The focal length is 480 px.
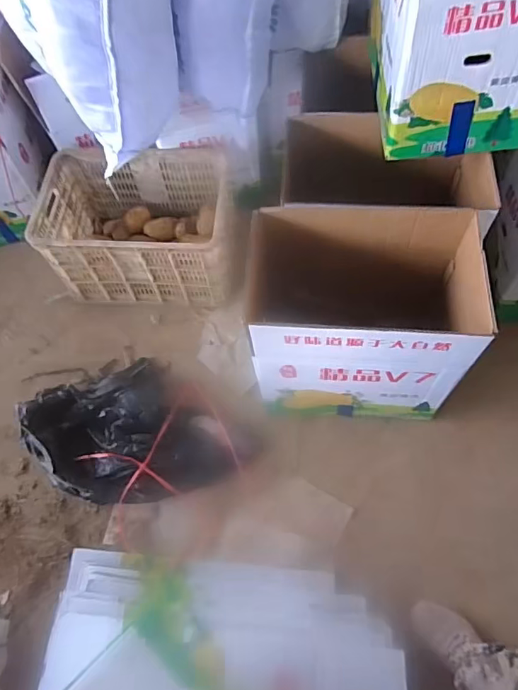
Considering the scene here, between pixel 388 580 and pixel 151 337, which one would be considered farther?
pixel 151 337

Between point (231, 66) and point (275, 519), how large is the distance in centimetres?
103.9

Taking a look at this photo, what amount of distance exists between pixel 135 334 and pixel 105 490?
0.465 metres

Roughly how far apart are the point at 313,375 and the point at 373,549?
1.460ft

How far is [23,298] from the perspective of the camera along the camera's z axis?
1539mm

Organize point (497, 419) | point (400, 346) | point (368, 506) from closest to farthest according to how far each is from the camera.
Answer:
point (400, 346) → point (368, 506) → point (497, 419)

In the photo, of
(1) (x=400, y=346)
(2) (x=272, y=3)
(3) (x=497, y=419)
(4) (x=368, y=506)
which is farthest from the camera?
(3) (x=497, y=419)

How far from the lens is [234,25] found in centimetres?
99.9

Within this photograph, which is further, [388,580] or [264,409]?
[264,409]

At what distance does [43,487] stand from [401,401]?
0.944 metres

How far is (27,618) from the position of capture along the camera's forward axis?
1.134m

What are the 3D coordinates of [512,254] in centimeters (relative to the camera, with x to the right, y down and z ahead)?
(65.3, -23.4, 124.8)

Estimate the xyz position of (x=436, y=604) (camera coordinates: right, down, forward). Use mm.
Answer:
(388, 567, 1061)

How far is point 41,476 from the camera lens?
4.204 feet

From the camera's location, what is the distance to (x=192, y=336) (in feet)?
4.717

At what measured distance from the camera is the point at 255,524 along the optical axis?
1.165 metres

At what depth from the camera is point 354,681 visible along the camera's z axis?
0.834 m

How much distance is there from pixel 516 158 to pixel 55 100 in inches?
48.34

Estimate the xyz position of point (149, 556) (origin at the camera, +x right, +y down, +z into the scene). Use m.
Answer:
(-0.259, 0.501, 1.147)

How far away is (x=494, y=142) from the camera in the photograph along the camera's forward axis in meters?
1.016

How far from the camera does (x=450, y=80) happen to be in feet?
2.918

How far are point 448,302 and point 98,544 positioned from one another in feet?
3.385
